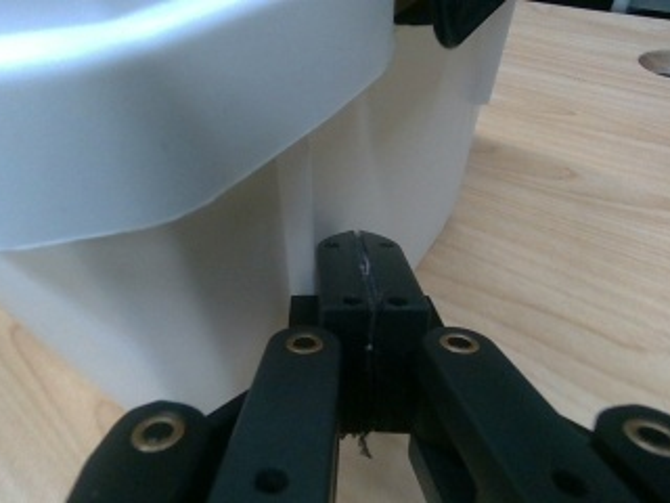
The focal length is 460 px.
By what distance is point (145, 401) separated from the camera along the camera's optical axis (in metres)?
0.116

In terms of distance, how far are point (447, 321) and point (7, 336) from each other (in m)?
0.175

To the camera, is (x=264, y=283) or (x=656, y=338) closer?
(x=264, y=283)

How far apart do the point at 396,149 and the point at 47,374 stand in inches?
5.88

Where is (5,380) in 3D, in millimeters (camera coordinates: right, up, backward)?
(-123, -48, -162)

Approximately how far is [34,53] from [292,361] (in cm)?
5.0

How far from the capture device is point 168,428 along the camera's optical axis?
59 millimetres

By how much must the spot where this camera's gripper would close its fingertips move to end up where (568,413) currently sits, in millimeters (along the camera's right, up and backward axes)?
(73, -46, -39)

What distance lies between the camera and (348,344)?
0.260ft

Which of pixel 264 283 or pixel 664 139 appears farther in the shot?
pixel 664 139

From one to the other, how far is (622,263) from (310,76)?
0.606 ft

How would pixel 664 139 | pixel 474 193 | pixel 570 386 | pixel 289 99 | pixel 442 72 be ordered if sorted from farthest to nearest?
1. pixel 664 139
2. pixel 474 193
3. pixel 570 386
4. pixel 442 72
5. pixel 289 99

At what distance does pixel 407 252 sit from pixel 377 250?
0.085m

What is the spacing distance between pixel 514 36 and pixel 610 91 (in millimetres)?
101

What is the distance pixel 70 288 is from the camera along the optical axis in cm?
7.9

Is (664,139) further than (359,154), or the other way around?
(664,139)

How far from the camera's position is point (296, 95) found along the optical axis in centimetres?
6.5

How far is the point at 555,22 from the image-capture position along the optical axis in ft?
1.276

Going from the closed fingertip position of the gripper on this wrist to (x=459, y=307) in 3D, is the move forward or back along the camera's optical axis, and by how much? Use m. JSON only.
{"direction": "forward", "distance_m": 0.071}

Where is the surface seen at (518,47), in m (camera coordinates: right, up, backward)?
(0.140, 0.157, -0.356)

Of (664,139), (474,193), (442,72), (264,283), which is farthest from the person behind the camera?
(664,139)

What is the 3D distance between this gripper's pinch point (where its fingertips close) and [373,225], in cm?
2.9

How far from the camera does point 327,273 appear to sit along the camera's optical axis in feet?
0.288

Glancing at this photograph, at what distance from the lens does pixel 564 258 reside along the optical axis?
7.92 inches

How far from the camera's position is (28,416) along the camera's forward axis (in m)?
0.152

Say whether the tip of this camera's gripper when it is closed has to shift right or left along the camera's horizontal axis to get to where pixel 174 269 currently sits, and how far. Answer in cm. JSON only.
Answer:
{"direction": "left", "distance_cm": 2.9}

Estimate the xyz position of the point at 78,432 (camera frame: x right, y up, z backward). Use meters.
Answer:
(-0.087, -0.061, -0.148)
